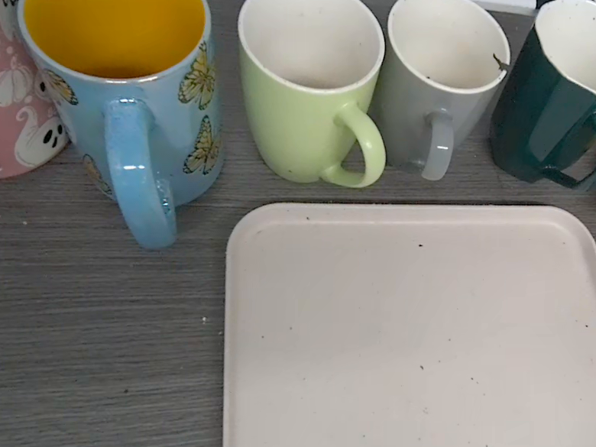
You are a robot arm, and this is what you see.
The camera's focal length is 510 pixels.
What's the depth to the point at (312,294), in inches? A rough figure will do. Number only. 13
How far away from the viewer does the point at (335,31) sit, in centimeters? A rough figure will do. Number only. 33
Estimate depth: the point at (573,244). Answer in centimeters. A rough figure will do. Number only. 37
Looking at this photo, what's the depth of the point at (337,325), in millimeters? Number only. 328
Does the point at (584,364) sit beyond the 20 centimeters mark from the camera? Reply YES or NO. YES
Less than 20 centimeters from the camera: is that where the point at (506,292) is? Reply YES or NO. NO
